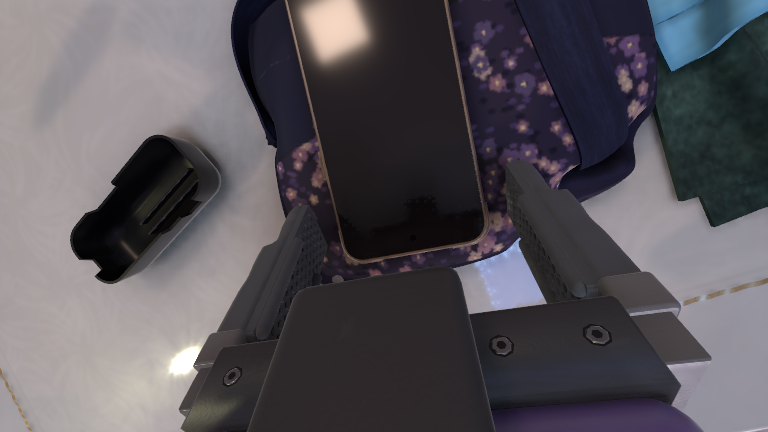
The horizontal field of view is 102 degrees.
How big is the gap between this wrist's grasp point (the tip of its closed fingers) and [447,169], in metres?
0.03

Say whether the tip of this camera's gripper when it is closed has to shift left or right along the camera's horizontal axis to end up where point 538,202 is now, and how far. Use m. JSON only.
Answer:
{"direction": "right", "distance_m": 0.044}

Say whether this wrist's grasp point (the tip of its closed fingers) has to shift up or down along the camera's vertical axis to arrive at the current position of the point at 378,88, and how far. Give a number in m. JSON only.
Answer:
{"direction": "up", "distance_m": 0.061}

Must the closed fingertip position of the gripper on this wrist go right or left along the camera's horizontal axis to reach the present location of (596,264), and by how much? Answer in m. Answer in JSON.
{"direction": "right", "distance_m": 0.045}

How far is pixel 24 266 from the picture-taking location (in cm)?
27.2

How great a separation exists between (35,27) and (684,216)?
47.2 cm

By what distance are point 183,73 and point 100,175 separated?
108 mm

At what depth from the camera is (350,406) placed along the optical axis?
1.55 inches

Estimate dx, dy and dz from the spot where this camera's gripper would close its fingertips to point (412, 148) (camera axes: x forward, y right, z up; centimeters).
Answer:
(0.3, 0.3, 3.1)

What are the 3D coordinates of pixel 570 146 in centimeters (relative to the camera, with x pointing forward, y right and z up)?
(15.6, 9.3, 3.4)

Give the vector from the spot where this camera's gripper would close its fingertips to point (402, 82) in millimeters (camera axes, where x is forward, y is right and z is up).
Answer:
(-1, -3, 63)

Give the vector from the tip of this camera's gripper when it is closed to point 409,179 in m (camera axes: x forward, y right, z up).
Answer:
(0.005, 0.001, 0.015)

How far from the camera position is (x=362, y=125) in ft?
0.53

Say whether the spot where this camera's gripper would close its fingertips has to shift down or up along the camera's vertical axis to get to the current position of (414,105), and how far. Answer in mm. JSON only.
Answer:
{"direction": "up", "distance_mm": 51}

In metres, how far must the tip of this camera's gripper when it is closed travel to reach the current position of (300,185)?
0.07

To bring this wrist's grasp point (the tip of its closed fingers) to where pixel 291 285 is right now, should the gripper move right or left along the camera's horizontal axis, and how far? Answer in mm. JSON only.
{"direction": "left", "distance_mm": 49}

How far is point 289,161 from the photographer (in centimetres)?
18.1

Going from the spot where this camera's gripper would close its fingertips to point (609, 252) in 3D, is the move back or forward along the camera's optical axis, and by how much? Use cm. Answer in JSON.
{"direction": "back", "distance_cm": 7.1}

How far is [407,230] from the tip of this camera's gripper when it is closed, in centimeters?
1.5

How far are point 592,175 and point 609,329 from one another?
0.13 meters
